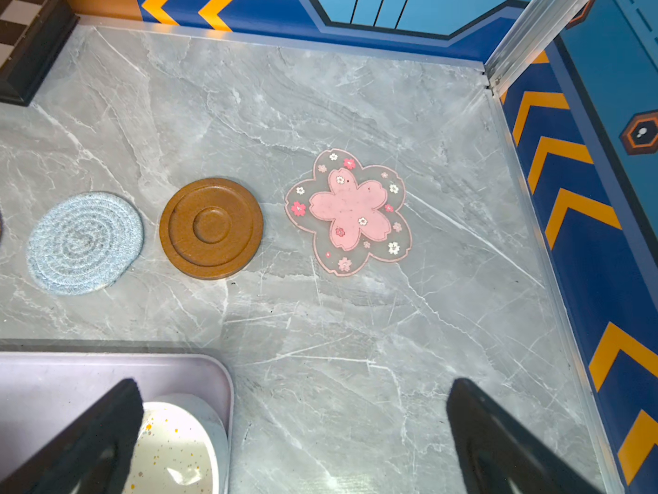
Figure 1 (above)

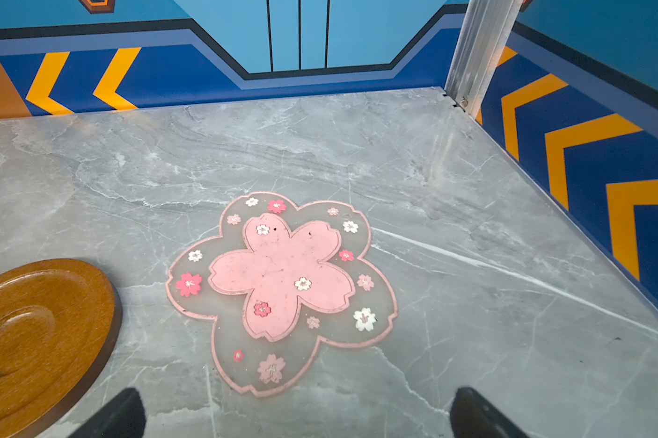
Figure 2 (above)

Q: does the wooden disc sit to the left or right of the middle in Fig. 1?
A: Left.
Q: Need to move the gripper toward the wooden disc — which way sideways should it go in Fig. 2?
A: Left.
